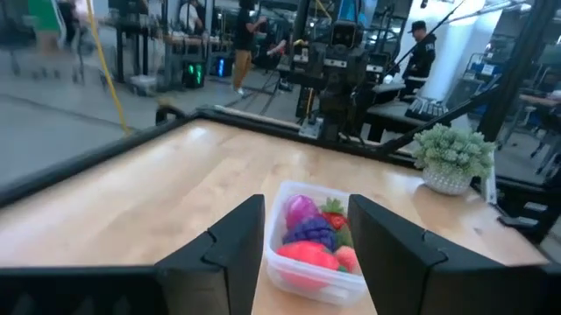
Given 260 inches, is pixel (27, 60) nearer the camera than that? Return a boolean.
True
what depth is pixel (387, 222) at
About 3.1 inches
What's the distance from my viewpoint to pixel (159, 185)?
About 17.1 inches
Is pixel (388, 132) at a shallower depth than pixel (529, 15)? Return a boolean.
False
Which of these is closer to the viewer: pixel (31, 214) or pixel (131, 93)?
Pixel (31, 214)
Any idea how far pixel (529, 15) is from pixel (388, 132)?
About 21.6 inches
